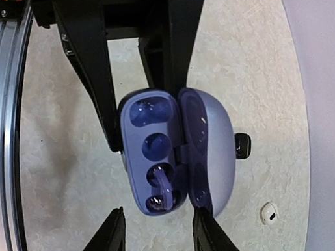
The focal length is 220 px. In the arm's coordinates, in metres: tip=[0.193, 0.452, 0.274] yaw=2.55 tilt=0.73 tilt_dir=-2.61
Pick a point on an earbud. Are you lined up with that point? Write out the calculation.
Earbud: pixel (165, 191)
Going straight down, the gripper lands at: (155, 215)
Error right in the picture ≈ 0.001 m
Error up in the picture ≈ 0.014 m
Picture right, in the arm's axes = (cos(yaw), sin(yaw)) = (cos(2.55), sin(2.55)) = (-0.830, 0.558)
Picture up, in the arm's axes = (-sin(yaw), cos(yaw)) = (-0.558, -0.830)
Move = error right × picture right + error up × picture up = 0.001 × (-0.830, 0.558) + 0.014 × (-0.558, -0.830) = (-0.009, -0.011) m
Target = tip + move = (0.193, 0.452) + (-0.009, -0.011) = (0.184, 0.441) m
Length of the move = √((-0.009)² + (-0.011)²) = 0.014 m
Lined up (within 0.02 m)? 0.014 < 0.02, so yes
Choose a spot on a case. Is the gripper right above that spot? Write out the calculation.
Case: pixel (149, 144)
Going straight down, the gripper lands at: (155, 215)
Error right in the picture ≈ -0.005 m
Error up in the picture ≈ 0.035 m
Picture right, in the arm's axes = (cos(yaw), sin(yaw)) = (cos(2.55), sin(2.55)) = (-0.830, 0.558)
Picture up, in the arm's axes = (-sin(yaw), cos(yaw)) = (-0.558, -0.830)
Move = error right × picture right + error up × picture up = -0.005 × (-0.830, 0.558) + 0.035 × (-0.558, -0.830) = (-0.015, -0.032) m
Target = tip + move = (0.193, 0.452) + (-0.015, -0.032) = (0.178, 0.420) m
Length of the move = √((-0.015)² + (-0.032)²) = 0.035 m
Lined up (within 0.02 m)? 0.035 ≥ 0.02, so no
